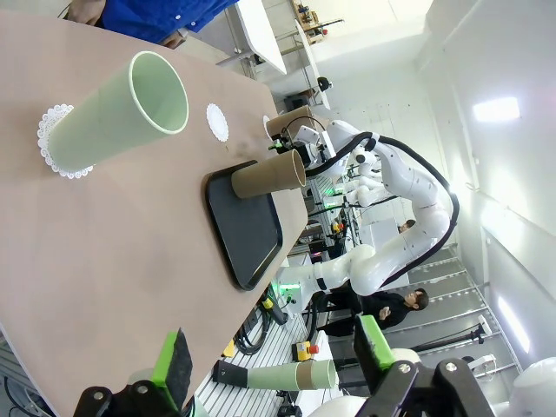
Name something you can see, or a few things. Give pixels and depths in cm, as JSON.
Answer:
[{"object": "tray", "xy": [248, 231], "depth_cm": 75.2}, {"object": "mint cup", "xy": [121, 109], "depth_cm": 23.5}]

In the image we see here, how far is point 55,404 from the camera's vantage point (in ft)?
0.734

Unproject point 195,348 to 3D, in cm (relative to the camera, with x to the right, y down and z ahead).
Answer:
(-12.5, 21.7, 47.1)

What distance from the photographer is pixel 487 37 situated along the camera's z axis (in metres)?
2.377

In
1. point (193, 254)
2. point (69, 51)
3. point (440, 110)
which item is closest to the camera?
point (69, 51)

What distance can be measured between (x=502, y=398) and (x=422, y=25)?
4.842 m

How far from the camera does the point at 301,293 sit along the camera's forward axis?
3.883 ft

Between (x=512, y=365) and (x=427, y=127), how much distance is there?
11.845 ft

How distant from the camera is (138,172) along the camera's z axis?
1.433ft

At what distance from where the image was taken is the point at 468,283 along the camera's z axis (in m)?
3.822

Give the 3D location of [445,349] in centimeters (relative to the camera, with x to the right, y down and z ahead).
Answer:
(186.2, 145.2, 283.6)

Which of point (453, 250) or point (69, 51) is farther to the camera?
point (453, 250)

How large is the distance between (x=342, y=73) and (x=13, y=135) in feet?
15.775

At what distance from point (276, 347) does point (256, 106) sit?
86.3cm

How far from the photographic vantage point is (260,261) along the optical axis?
77.3 centimetres

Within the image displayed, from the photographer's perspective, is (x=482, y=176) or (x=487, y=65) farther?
(x=482, y=176)

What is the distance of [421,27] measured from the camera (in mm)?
3644

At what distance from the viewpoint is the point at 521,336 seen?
2.561m
